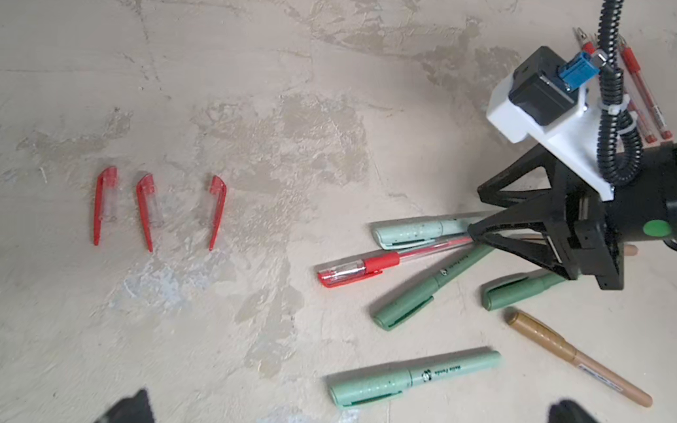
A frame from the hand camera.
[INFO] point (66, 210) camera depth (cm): 30
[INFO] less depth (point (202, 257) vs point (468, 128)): point (202, 257)
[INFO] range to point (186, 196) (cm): 32
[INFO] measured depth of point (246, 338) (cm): 31
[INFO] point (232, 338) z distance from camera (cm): 30
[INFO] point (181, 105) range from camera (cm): 35
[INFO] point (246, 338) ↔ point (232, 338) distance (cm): 1
